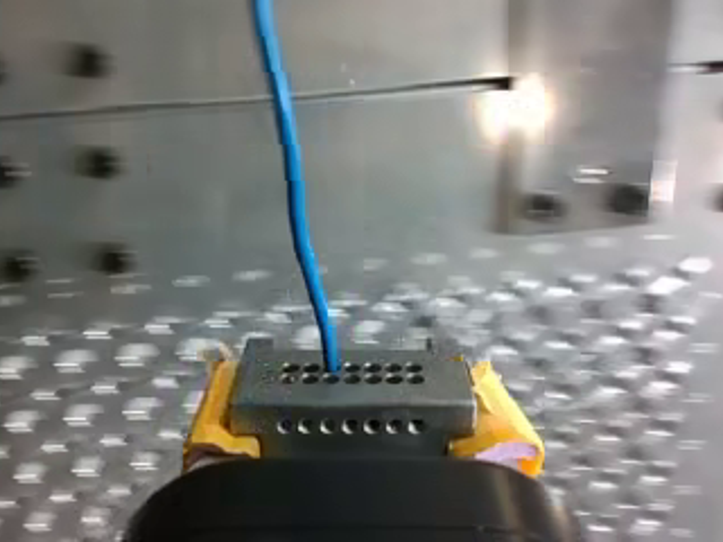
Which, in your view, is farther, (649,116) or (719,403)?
(719,403)

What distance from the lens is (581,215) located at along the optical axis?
229 millimetres

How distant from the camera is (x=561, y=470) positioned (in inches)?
10.26

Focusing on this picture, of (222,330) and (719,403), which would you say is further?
(719,403)

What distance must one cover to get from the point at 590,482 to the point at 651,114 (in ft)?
0.451

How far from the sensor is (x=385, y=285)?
23.3 cm

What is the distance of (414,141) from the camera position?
0.221 m

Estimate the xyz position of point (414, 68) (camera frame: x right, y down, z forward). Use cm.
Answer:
(1.6, -6.3, 21.5)

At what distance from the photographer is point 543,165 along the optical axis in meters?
0.225

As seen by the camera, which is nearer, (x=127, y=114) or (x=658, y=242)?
(x=127, y=114)

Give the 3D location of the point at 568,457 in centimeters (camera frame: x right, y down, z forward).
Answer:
(7.8, 7.1, 25.9)

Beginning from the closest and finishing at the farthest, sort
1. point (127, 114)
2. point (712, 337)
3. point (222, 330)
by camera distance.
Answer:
point (127, 114), point (222, 330), point (712, 337)

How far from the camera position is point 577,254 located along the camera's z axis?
0.780 ft

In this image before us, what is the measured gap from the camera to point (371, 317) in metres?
0.235

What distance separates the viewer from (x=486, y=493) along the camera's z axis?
3.10 inches

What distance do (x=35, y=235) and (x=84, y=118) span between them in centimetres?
4.1

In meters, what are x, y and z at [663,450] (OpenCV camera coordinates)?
(0.115, 0.069, 0.264)

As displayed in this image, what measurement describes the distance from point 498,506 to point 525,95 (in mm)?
169

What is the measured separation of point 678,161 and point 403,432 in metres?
0.170

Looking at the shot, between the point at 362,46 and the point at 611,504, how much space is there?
0.641 ft

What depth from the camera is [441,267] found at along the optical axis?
23.3cm

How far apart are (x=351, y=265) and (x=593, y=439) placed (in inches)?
4.54

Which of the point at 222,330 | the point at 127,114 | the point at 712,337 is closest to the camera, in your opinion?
the point at 127,114
